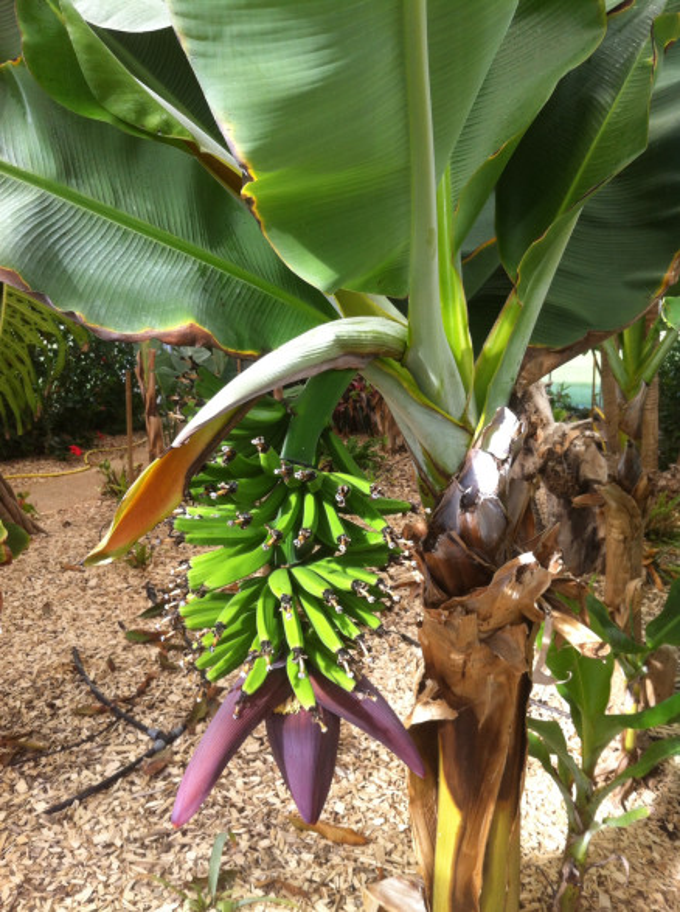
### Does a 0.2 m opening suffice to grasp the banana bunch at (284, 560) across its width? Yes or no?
No

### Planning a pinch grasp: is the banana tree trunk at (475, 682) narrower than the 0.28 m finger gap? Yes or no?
Yes

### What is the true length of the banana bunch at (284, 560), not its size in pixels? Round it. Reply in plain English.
The true length of the banana bunch at (284, 560), not its pixel size, is 0.5 m.

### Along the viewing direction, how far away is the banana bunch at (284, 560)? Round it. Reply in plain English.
The banana bunch at (284, 560) lies at roughly 1.3 m from the camera.

